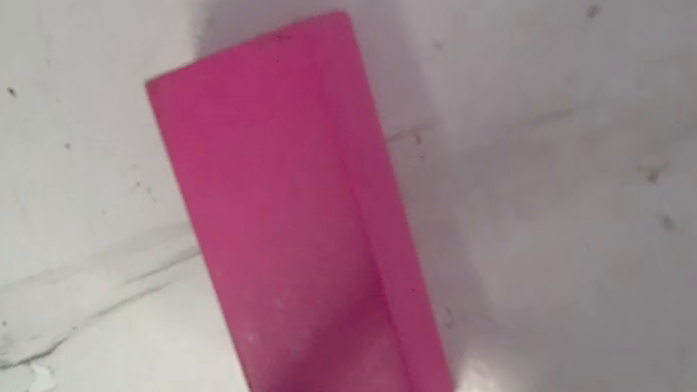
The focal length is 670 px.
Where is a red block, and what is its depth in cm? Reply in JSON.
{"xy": [267, 116], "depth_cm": 9.0}
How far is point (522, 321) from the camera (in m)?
0.10
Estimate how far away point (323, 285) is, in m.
0.10
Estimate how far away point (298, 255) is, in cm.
9.5
